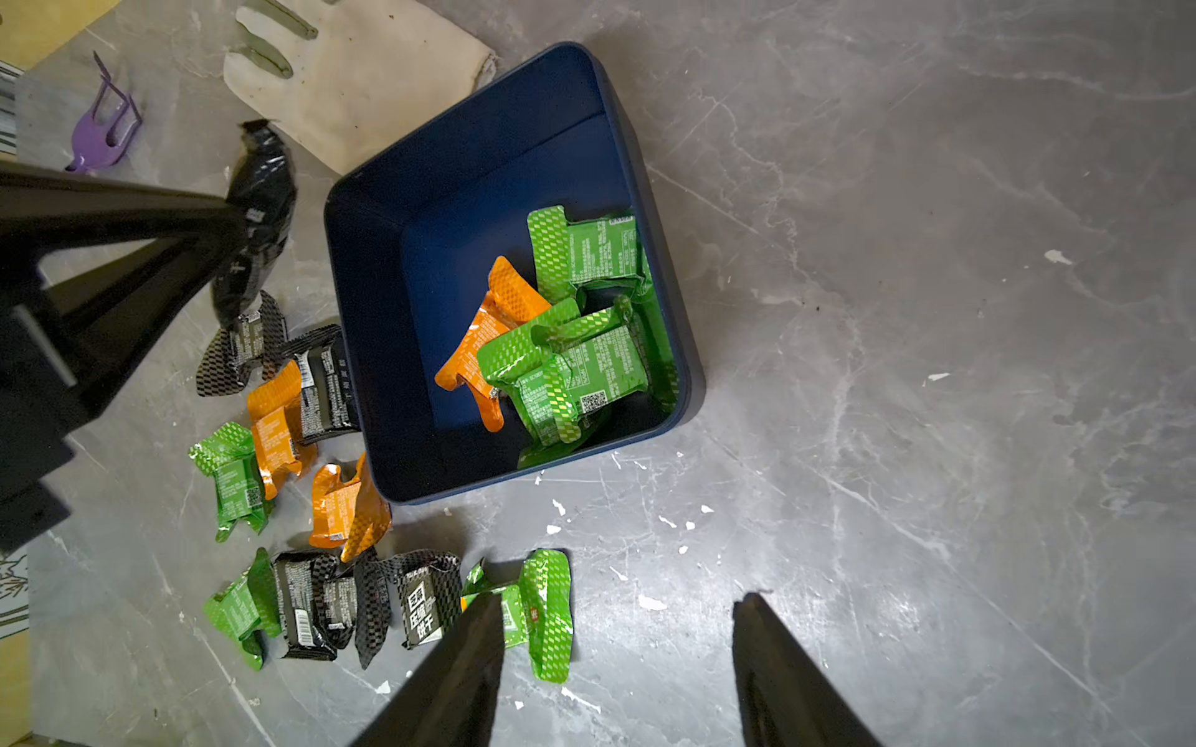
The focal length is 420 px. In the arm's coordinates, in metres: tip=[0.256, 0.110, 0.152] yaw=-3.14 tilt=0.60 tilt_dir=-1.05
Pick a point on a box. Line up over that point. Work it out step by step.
Box: at (493, 117)
Going straight down, the gripper lands at: (694, 485)
Error right in the image ≈ -0.110 m
Error up in the image ≈ 0.198 m
Image right, in the arm's axes = (cos(yaw), sin(yaw)) = (cos(-3.14), sin(-3.14)) = (-1.000, -0.002)
Image up, in the arm's axes = (-sin(yaw), cos(yaw)) = (0.002, -1.000)
Move = error right × image right + error up × image up = -0.110 × (-1.000, -0.002) + 0.198 × (0.002, -1.000) = (0.110, -0.198) m
New position = tip + move = (0.256, 0.110) + (0.110, -0.198) = (0.366, -0.088) m
Length of the move = √(0.110² + (-0.198)²) = 0.227 m
Already lined up (within 0.02 m)? 0.227 ≥ 0.02, so no
